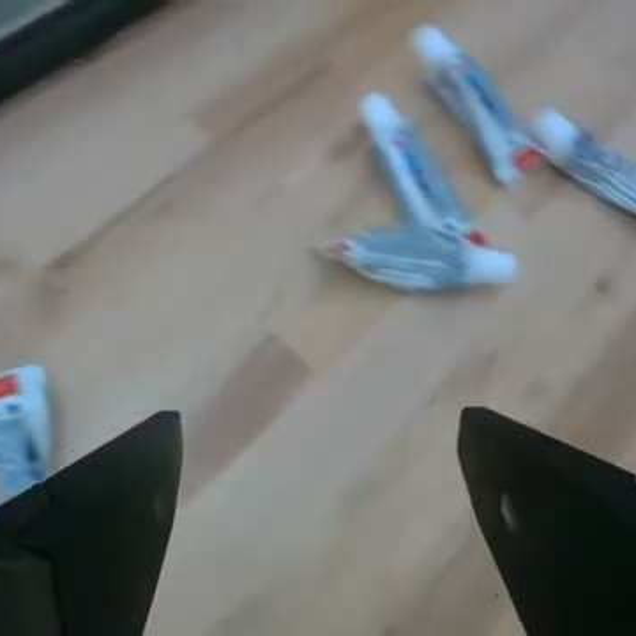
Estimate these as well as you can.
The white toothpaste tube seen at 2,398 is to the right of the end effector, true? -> no
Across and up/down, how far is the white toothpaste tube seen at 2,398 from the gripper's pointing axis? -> Aligning the claw with the white toothpaste tube seen at 2,398 in the tool frame takes 0.128 meters to the left and 0.059 meters down.
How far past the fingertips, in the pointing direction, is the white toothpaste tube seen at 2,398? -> Ignoring sideways offset, the white toothpaste tube seen at 2,398 is ahead of the fingertips along the tool axis by 0.123 meters.
